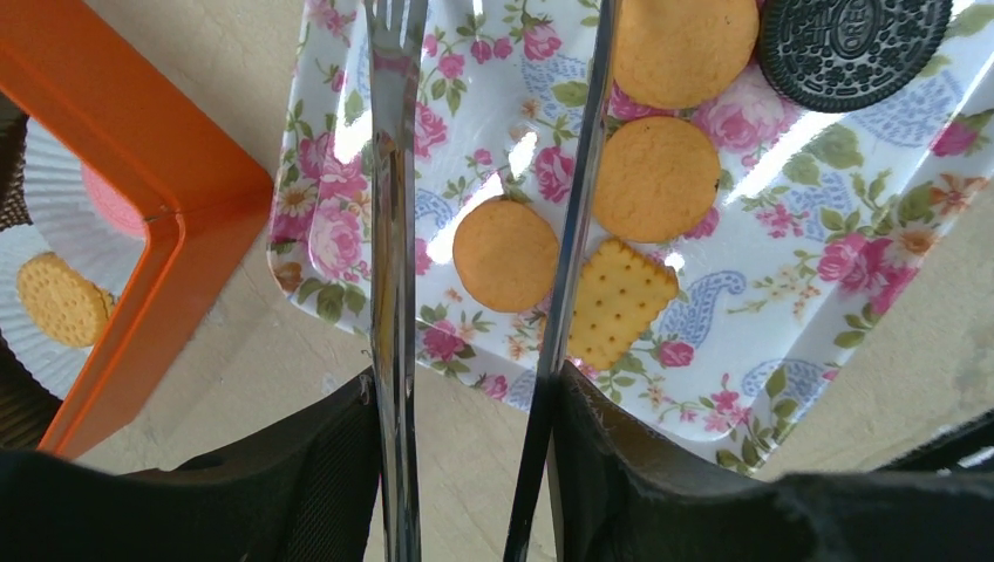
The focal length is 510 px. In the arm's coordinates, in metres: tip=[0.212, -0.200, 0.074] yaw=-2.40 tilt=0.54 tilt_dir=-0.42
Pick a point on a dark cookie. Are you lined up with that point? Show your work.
Dark cookie: at (852, 47)
Where the gripper would land: (514, 309)
Offset right in the image ~ 0.095 m
Offset up in the image ~ 0.089 m
Image right, in the arm's axes = (cos(yaw), sin(yaw)) = (cos(-2.40), sin(-2.40)) = (-0.737, -0.675)
Image up, in the arm's axes = (-sin(yaw), cos(yaw)) = (0.675, -0.737)
Move = offset right * image right + offset up * image up = 0.095 * (-0.737, -0.675) + 0.089 * (0.675, -0.737) = (-0.010, -0.130) m
Target = tip + move = (0.212, -0.200) + (-0.010, -0.130) = (0.202, -0.330) m
Length of the move = sqrt((-0.010)**2 + (-0.130)**2) = 0.130 m
Lined up (within 0.02 m)? 0.130 >= 0.02, so no
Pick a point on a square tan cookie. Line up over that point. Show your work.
Square tan cookie: at (621, 302)
Where the gripper would land: (514, 309)
Offset right in the image ~ 0.039 m
Offset up in the image ~ 0.006 m
Image right, in the arm's axes = (cos(yaw), sin(yaw)) = (cos(-2.40), sin(-2.40)) = (-0.737, -0.675)
Image up, in the arm's axes = (-sin(yaw), cos(yaw)) = (0.675, -0.737)
Move = offset right * image right + offset up * image up = 0.039 * (-0.737, -0.675) + 0.006 * (0.675, -0.737) = (-0.025, -0.031) m
Target = tip + move = (0.212, -0.200) + (-0.025, -0.031) = (0.187, -0.231) m
Length of the move = sqrt((-0.025)**2 + (-0.031)**2) = 0.040 m
Lined up to begin with (within 0.02 m)? 0.040 >= 0.02, so no
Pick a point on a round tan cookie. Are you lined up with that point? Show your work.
Round tan cookie: at (505, 254)
Where the gripper would land: (514, 309)
Offset right in the image ~ -0.004 m
Offset up in the image ~ 0.021 m
Image right, in the arm's axes = (cos(yaw), sin(yaw)) = (cos(-2.40), sin(-2.40)) = (-0.737, -0.675)
Image up, in the arm's axes = (-sin(yaw), cos(yaw)) = (0.675, -0.737)
Move = offset right * image right + offset up * image up = -0.004 * (-0.737, -0.675) + 0.021 * (0.675, -0.737) = (0.017, -0.013) m
Target = tip + move = (0.212, -0.200) + (0.017, -0.013) = (0.229, -0.213) m
Length of the move = sqrt(0.017**2 + (-0.013)**2) = 0.021 m
Lined up (within 0.02 m)? 0.021 >= 0.02, so no
